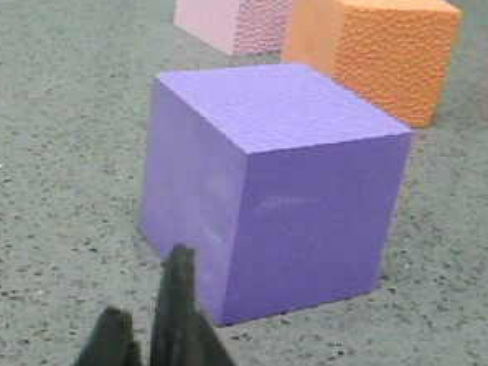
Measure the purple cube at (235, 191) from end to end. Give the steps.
Real size ≈ 8.2 cm
Opposite edges: (143, 183), (393, 206)
Size in pixels = √((393 − 143)² + (206 − 183)²) = 251 px
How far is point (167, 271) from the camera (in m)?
0.12
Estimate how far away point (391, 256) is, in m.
0.29
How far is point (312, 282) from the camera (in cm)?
25.0
